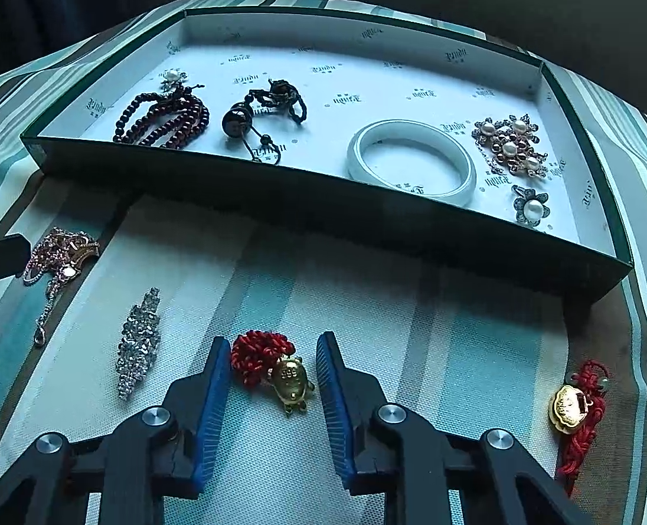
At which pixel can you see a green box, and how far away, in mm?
(329,205), 142 mm

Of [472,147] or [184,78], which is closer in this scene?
[472,147]

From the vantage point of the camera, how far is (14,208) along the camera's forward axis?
167 millimetres

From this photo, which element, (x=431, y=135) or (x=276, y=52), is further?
(x=276, y=52)

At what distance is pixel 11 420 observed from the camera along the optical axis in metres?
0.100

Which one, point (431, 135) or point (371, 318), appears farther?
point (431, 135)

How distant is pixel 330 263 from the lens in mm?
153

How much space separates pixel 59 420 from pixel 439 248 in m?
0.171

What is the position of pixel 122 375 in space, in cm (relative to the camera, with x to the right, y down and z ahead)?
(-7.2, 4.2, 11.3)

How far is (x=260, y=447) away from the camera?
110mm

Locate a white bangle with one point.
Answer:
(412, 161)

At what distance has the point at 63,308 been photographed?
0.133 m

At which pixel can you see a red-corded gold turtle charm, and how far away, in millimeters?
(276, 370), 120 millimeters

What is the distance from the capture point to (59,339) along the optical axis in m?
0.125

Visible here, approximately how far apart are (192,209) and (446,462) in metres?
0.151

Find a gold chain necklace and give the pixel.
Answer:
[61,252]

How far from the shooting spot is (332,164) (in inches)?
7.35

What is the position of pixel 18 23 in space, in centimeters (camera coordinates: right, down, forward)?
(-65.2, -54.2, 44.8)

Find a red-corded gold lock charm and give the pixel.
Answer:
(574, 406)

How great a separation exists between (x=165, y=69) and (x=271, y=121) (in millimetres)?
134

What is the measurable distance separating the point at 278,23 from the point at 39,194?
0.781 feet

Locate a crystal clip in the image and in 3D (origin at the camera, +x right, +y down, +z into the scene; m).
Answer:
(139, 341), at (-0.068, 0.030, 0.121)

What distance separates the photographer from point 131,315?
0.403 feet
